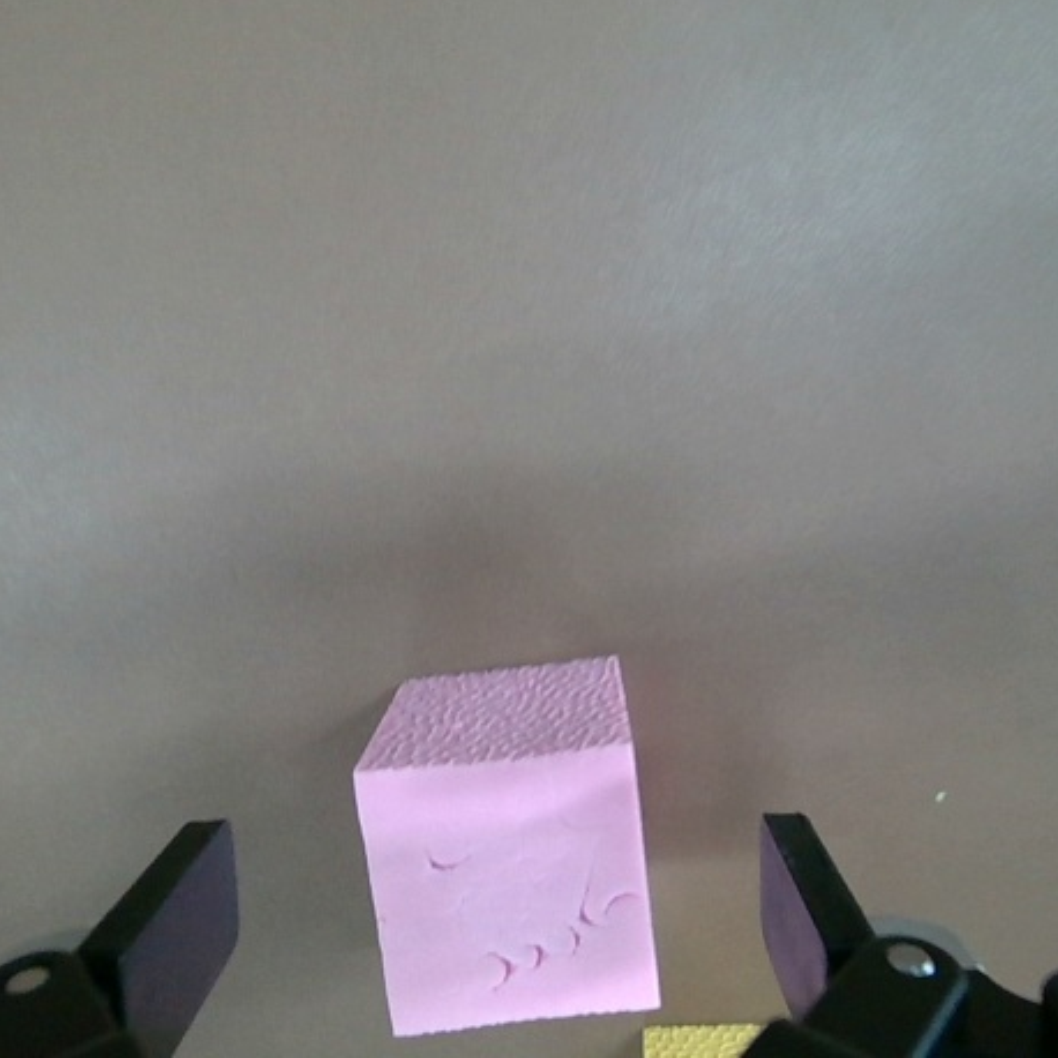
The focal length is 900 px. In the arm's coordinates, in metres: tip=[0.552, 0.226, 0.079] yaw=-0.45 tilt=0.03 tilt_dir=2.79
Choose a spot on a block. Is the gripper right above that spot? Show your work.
Block: pixel (497, 791)
Spot straight below the gripper: (509, 776)
Offset right in the image: about -0.002 m
Offset up in the image: about -0.002 m
Image right, in the arm's axes = (cos(yaw), sin(yaw)) = (cos(-0.45), sin(-0.45)) = (0.900, -0.435)
Image up, in the arm's axes = (-sin(yaw), cos(yaw)) = (0.435, 0.900)
Move = offset right * image right + offset up * image up = -0.002 * (0.900, -0.435) + (-0.002) * (0.435, 0.900) = (-0.003, -0.001) m
Goal = tip + move = (0.552, 0.226) + (-0.003, -0.001) = (0.549, 0.225) m
Distance to move = sqrt((-0.003)^2 + (-0.001)^2) = 0.003 m
Lined up (within 0.02 m)? 0.003 < 0.02, so yes
